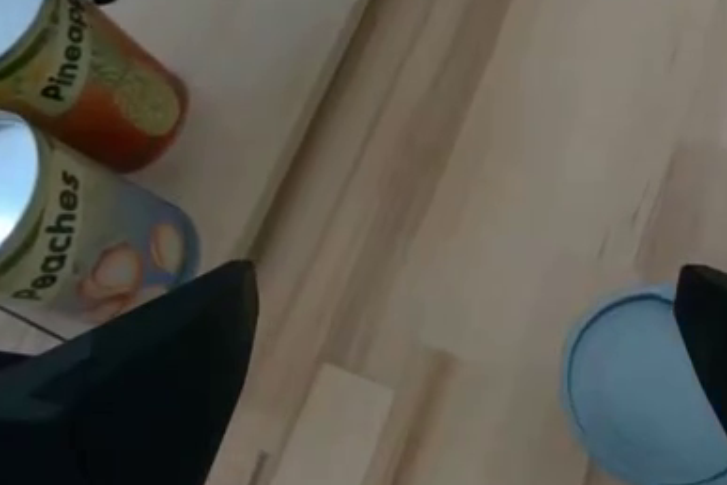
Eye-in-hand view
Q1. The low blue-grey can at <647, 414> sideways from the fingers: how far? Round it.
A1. 6cm right.

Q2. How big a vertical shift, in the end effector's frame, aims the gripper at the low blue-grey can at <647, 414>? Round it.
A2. Roughly 8cm down.

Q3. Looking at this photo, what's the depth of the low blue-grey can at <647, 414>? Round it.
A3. Roughly 20cm.

